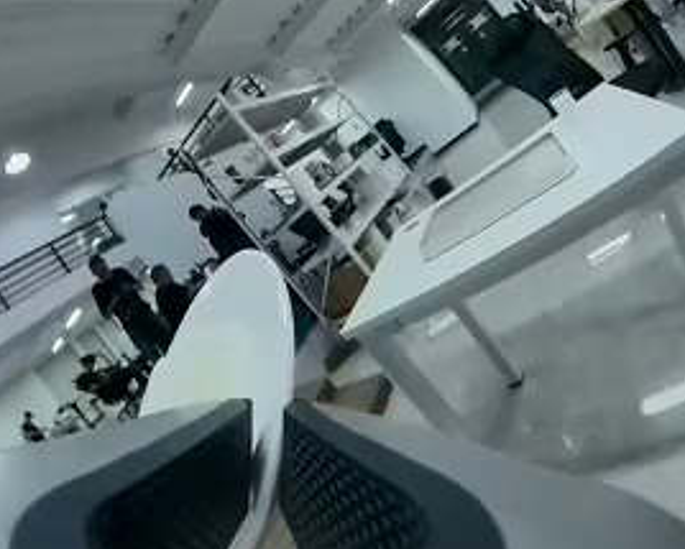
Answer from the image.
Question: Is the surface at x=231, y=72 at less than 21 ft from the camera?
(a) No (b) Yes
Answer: b

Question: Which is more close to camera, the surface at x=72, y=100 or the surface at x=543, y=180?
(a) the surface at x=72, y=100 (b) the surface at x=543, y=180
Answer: b

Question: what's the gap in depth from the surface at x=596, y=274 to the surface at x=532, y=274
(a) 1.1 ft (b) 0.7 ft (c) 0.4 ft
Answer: a

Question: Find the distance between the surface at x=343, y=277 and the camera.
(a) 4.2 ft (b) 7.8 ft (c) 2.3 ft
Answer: b

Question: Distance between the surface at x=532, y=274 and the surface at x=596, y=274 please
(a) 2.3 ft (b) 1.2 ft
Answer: b

